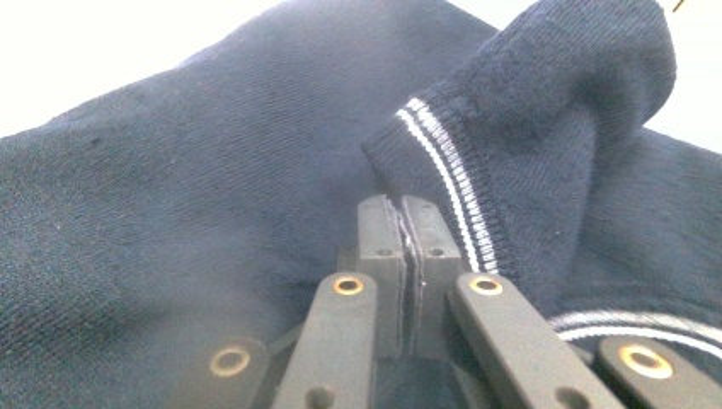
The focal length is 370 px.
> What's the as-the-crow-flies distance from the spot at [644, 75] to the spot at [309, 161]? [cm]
13.5 cm
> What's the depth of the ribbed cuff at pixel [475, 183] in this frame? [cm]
12.0 cm
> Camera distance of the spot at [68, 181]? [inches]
4.8 in
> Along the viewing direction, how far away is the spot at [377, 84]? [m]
0.186 m
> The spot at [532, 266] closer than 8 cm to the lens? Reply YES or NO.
NO
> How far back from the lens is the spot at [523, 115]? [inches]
4.9 in
